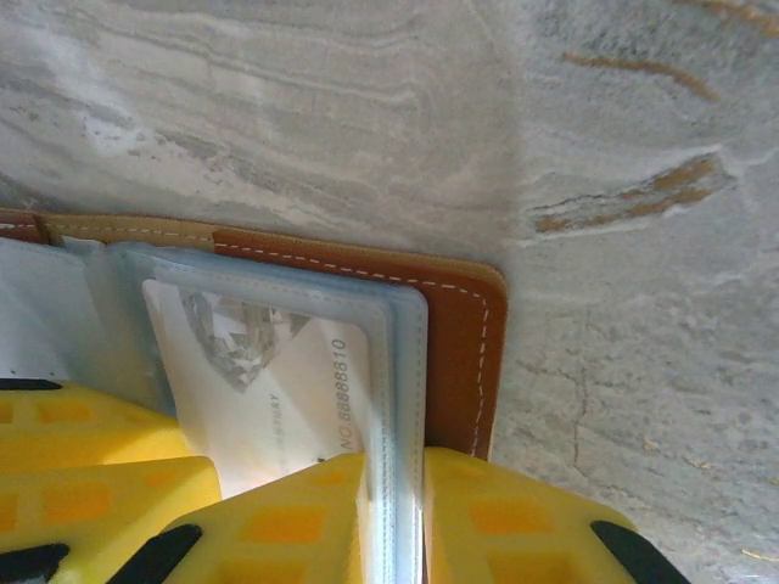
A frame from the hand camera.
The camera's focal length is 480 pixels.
> Tell me whether the leather cover near (464, 292) is above or below the gripper axis in the wrist view, and how far.
A correction of 39 millimeters up.
> How far forward of the tool tip is the pale credit card, along the tool axis?
9 millimeters in the pointing direction.
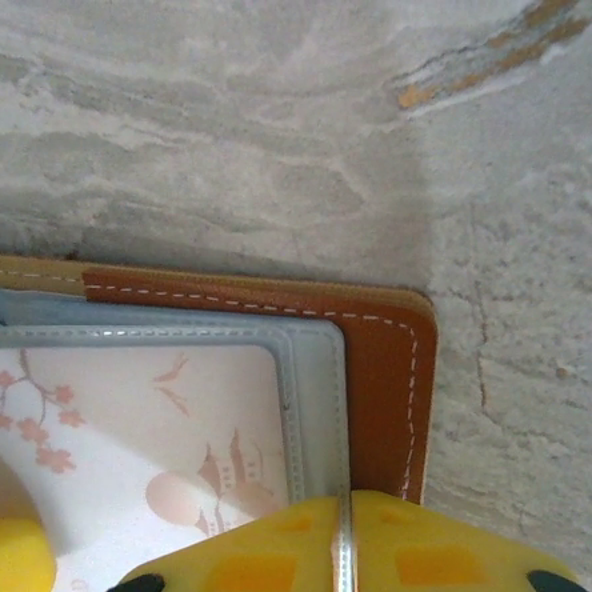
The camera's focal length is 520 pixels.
> Tell me whether the leather cover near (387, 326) is above or below the gripper axis in the wrist view, and how far.
A correction of 40 millimeters up.
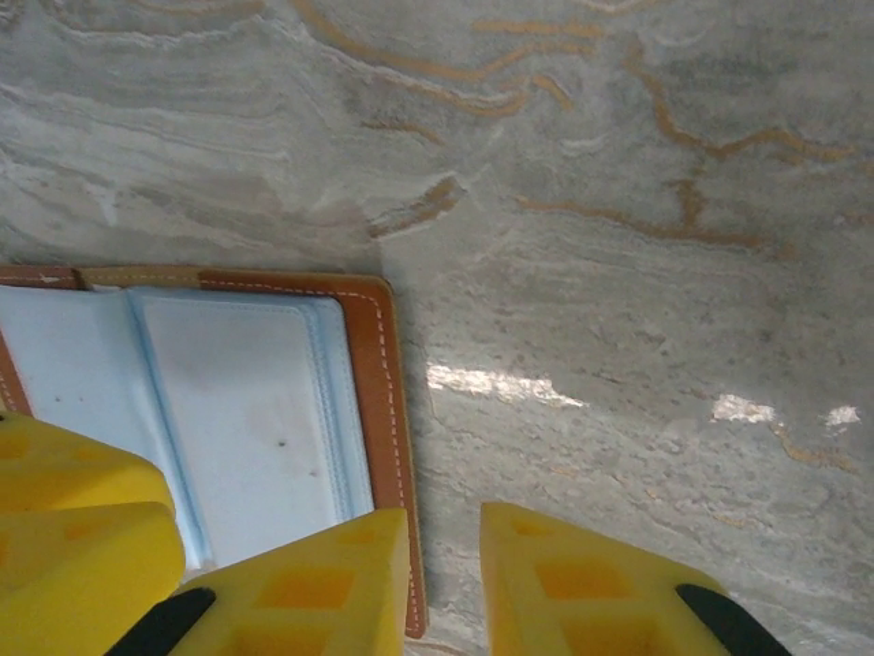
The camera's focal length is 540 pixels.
> Tell me whether the leather cover near (365, 299) is above or below the gripper axis in the wrist view, and how far.
A correction of 28 millimeters up.
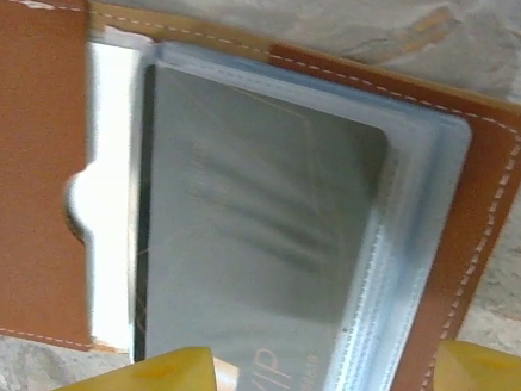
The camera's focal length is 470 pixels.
> Tell me whether the dark grey credit card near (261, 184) is above or below the gripper axis in the wrist view, and how far.
A correction of 31 millimeters up.
